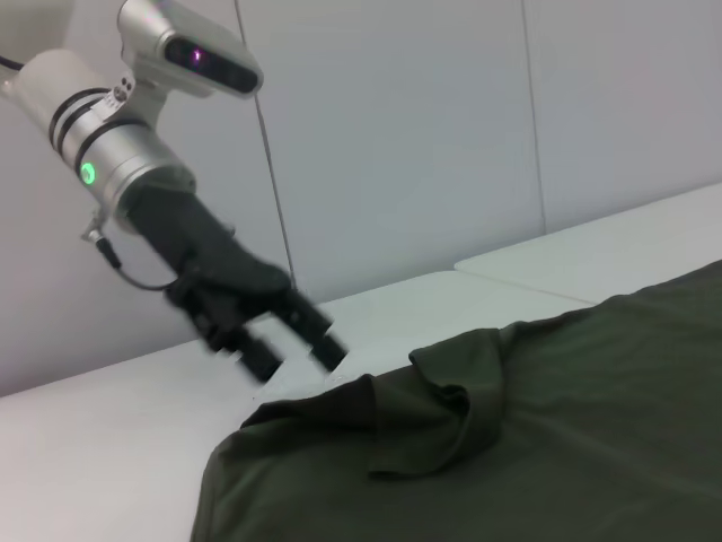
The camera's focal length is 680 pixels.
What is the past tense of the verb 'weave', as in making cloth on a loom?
The past tense of 'weave' is 'wove'.

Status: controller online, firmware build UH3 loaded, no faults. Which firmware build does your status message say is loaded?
The loaded firmware build is UH3.

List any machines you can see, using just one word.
Robot

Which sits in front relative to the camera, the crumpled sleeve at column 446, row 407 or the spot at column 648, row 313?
the crumpled sleeve at column 446, row 407

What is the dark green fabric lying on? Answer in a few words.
A white tabletop

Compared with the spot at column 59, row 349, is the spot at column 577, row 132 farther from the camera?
yes

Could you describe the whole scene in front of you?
A silver and white robot arm with a black gripper reaches down from the upper left. Below it, a piece of dark green fabric with a folded-over part is spread on a white surface. Pale, plain panels stand behind.

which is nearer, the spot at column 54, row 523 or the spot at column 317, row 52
the spot at column 54, row 523

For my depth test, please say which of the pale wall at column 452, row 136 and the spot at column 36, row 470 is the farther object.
the pale wall at column 452, row 136

